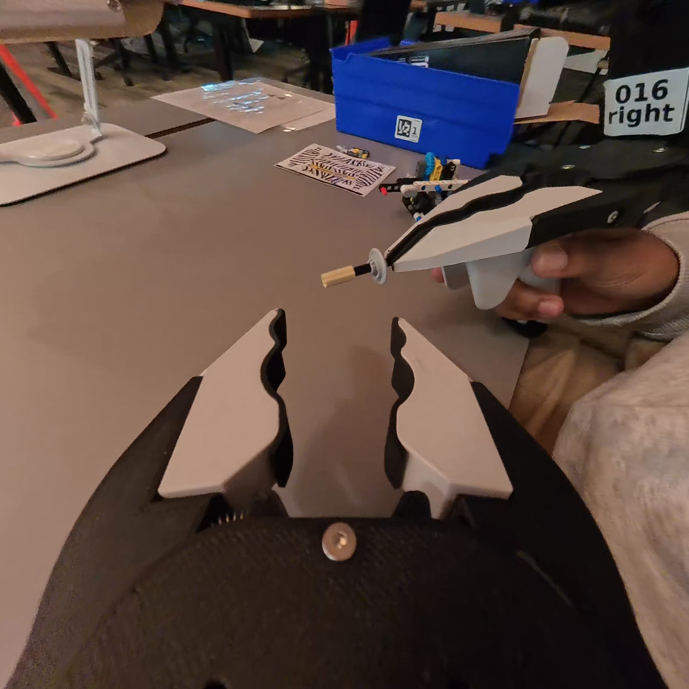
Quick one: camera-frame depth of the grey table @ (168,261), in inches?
10.7
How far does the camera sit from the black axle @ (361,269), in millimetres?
148
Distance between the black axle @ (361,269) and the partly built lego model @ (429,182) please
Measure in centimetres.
24.1
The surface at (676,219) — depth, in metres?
0.194
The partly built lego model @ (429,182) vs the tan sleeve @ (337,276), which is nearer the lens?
tan sleeve
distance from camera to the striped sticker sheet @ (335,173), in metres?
0.410
